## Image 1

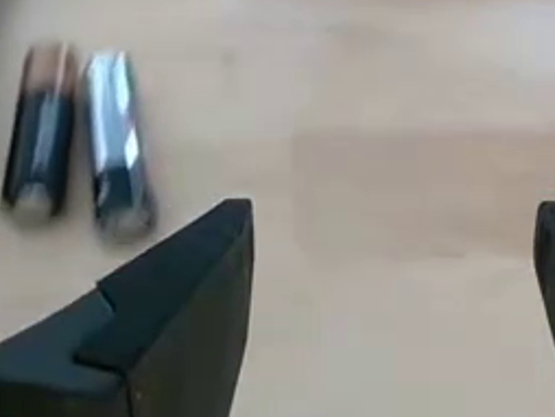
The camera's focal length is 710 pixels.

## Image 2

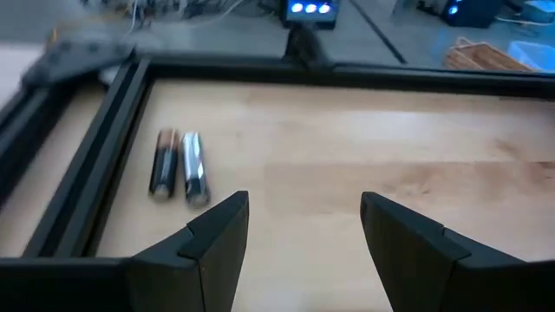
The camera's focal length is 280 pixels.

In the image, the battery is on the left.
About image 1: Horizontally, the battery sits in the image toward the left.
